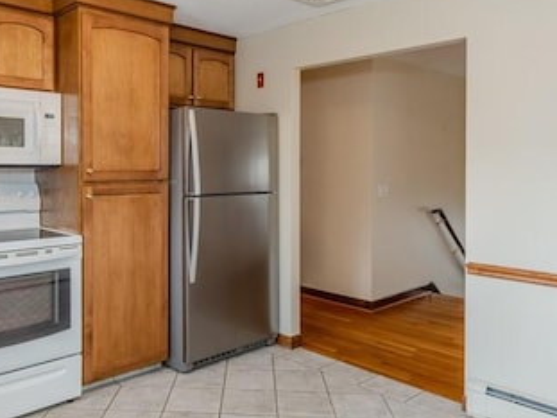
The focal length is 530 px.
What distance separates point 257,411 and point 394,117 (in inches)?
124

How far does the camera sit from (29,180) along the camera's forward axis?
317 centimetres

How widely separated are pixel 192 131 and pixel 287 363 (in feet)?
5.33

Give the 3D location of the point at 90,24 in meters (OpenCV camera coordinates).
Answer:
(-1.06, -1.04, 2.82)

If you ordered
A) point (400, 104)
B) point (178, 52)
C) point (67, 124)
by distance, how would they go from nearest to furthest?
point (67, 124), point (178, 52), point (400, 104)

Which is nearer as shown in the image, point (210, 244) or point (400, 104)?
point (210, 244)

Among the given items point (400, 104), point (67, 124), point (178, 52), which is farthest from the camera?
point (400, 104)

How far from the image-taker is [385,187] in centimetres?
509

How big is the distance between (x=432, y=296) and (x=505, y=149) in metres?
3.06

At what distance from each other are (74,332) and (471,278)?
2.13 m

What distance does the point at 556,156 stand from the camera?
8.65 feet

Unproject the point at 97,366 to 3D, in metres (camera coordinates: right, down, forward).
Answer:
(-1.03, 0.88, 3.04)

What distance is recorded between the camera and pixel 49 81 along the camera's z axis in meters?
2.96

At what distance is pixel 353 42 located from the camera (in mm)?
3328

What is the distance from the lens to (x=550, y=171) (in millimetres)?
2657

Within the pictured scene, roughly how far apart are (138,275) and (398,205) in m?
2.89

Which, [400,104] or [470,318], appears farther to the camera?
[400,104]

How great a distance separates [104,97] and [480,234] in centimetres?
216

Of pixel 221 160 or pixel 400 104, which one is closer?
pixel 221 160

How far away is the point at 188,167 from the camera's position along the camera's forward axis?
3288 millimetres

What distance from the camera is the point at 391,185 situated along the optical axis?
517 cm

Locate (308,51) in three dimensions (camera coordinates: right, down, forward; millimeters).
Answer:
(197, -1074, 3578)

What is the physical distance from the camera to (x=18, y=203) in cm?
310
